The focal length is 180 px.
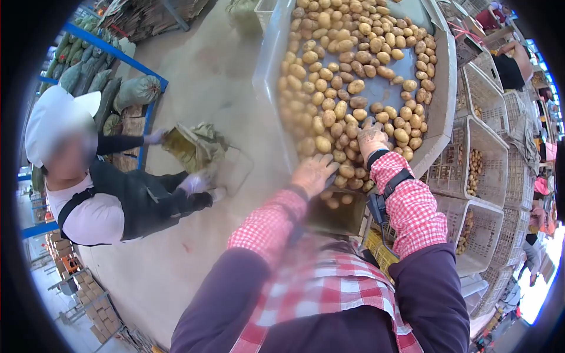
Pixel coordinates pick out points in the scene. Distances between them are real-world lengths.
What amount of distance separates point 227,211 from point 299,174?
45.67 inches

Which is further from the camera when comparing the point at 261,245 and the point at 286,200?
the point at 286,200

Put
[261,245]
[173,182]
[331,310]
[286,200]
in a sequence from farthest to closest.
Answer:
[173,182] → [286,200] → [261,245] → [331,310]

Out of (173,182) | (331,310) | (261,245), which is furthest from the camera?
(173,182)

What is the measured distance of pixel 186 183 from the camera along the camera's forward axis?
0.660 m

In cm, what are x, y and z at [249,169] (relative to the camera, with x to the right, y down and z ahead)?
(-35.6, -10.3, 145.9)

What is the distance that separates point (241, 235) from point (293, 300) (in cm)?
15.7

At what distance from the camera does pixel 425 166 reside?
42.8cm

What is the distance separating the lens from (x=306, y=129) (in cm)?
50.5

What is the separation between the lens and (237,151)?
4.516 ft

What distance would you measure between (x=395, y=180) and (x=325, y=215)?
0.632m

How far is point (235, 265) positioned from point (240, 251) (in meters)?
0.028

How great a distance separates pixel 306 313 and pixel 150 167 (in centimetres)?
195.1

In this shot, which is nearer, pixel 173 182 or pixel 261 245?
pixel 261 245

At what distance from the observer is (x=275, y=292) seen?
0.213 meters

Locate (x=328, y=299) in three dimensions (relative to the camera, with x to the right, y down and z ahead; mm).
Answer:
(43, 143, 183)

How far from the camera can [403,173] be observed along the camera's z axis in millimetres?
301

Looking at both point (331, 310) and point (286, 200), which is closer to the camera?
point (331, 310)

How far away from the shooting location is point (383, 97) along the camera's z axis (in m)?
0.475

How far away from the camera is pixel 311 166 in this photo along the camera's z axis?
1.587 feet

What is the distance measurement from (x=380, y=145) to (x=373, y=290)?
33.9 centimetres

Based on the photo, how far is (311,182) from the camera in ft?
1.576

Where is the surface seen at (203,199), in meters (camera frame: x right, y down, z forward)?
(-0.610, 0.122, 1.132)
